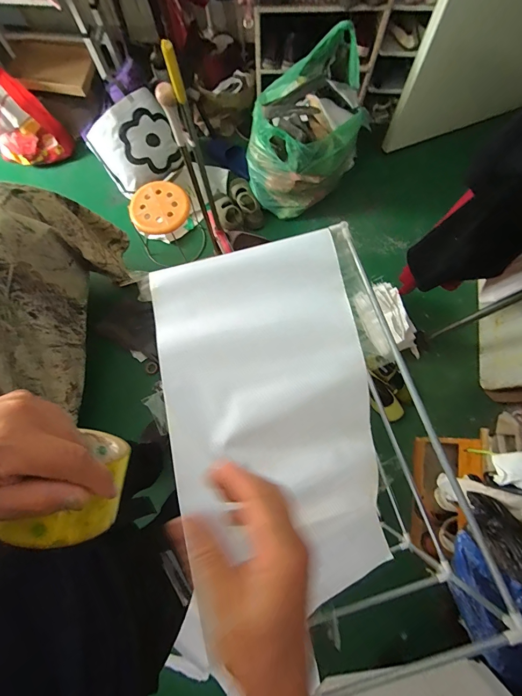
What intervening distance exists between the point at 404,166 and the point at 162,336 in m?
1.67

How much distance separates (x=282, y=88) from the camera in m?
1.31

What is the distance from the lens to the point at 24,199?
938mm

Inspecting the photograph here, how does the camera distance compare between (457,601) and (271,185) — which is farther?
(271,185)

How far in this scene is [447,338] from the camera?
142.5cm

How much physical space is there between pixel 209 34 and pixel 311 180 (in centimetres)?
89.7

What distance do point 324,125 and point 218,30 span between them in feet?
2.72

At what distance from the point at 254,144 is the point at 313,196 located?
0.34 metres

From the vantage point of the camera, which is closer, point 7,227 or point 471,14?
point 7,227

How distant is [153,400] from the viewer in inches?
17.89

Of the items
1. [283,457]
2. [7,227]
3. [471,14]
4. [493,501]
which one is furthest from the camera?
[471,14]

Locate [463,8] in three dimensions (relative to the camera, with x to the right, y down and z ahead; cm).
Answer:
(67.3, -112.7, 111.6)

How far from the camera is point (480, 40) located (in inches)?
47.99

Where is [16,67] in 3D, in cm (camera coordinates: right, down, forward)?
(-121.3, -139.2, 167.2)

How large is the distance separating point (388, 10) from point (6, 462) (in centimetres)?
182.8

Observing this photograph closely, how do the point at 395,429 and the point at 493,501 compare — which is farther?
the point at 395,429

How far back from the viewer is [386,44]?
4.772ft

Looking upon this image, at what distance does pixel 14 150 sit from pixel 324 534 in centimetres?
223.7

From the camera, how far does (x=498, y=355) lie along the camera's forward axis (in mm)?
1329

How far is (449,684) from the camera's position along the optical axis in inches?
25.30

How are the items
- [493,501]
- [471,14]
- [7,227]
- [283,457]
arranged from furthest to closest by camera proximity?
[471,14] > [7,227] > [493,501] > [283,457]

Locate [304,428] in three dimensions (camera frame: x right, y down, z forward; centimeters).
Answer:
(6.2, 11.3, 47.4)

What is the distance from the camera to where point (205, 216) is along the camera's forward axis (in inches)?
48.09
